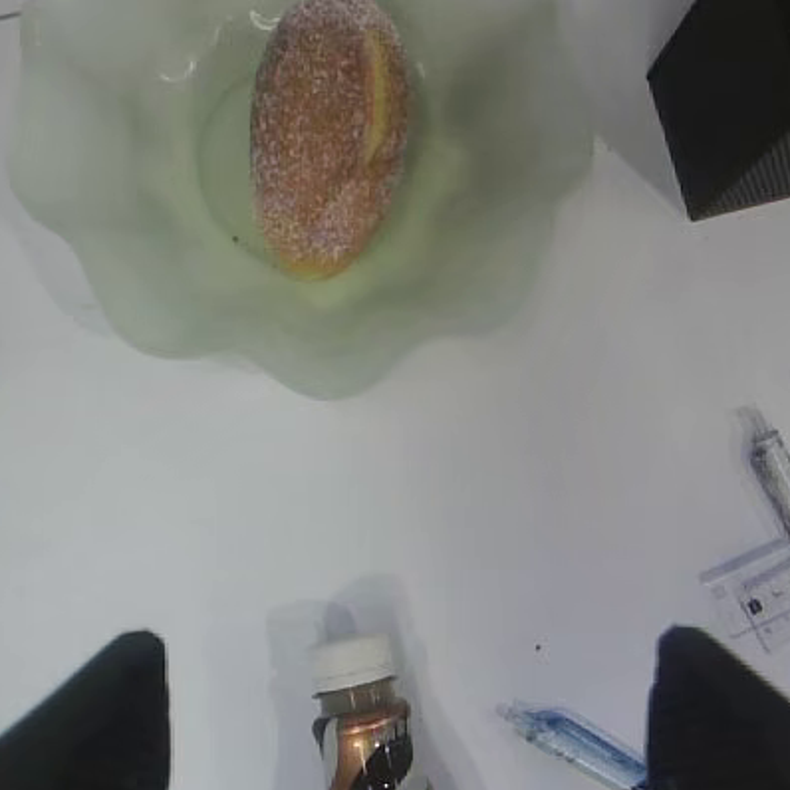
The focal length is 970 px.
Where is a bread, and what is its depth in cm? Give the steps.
Position in the image: (332, 86)
Edges: (251, 138), (405, 138)
Size in the image = 405 - 251 = 154 px
Real size ≈ 5.8 cm
Distance = focal length · real size / size in the image = 970 · 5.8 / 154 = 36.5 cm
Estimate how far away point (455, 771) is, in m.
0.397
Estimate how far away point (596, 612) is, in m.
0.410
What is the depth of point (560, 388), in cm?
42.1
